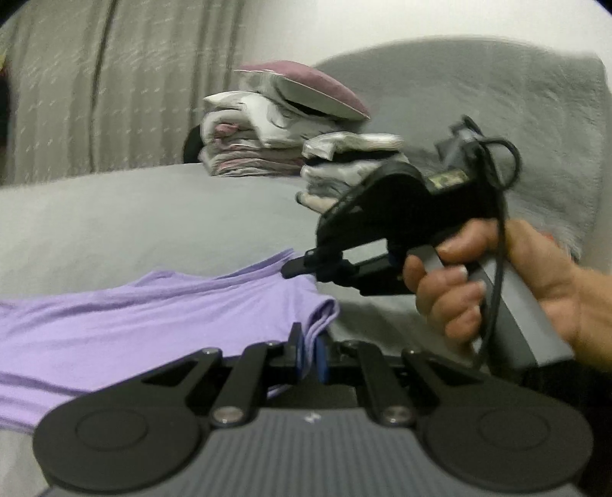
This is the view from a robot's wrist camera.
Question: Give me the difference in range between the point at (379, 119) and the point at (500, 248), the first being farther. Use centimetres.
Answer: 84.4 cm.

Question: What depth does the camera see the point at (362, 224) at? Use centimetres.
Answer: 21.1 cm.

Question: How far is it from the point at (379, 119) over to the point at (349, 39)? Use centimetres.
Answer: 79.0 cm.

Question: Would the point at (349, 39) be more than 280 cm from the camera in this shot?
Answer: Nope.

